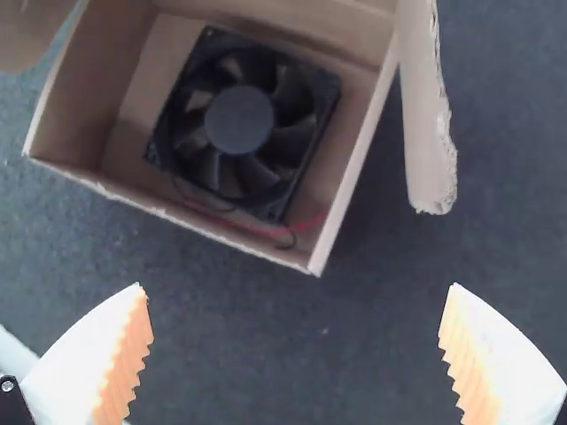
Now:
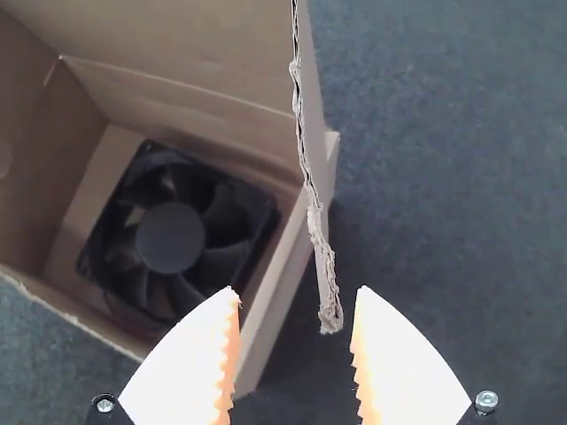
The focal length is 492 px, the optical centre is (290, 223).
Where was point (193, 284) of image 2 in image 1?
[264, 163]
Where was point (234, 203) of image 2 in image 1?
[300, 83]
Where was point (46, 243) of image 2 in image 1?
[103, 137]
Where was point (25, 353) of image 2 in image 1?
[85, 253]
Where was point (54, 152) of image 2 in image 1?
[109, 49]
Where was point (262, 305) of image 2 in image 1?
[348, 182]
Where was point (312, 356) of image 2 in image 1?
[378, 227]
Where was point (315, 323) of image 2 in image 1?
[380, 195]
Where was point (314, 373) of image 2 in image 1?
[380, 243]
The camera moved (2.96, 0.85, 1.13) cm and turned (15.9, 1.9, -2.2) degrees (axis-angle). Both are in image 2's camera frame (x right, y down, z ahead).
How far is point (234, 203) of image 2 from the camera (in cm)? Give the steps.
Match in image 1: (300, 83)
Lens distortion: small
Without the rotation = (300, 83) rotated by (-15.9, -1.9, 2.2) degrees = (286, 223)
Parallax in x = 286 − 234 = 52 px
Pixels from centre = 286 − 290 = -4 px
Depth = (focal length × move right − pixels from centre × move ahead) / parallax = (492 × 2.96 − (-4) × 1.13) / 52 = (1456.32 − (-4.52)) / 52 = 1460.84 / 52 = 28.1 cm
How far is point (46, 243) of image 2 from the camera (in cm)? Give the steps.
Match in image 1: (103, 137)
Lens distortion: too large to triangulate
Depth by eye ≈ 29.4 cm
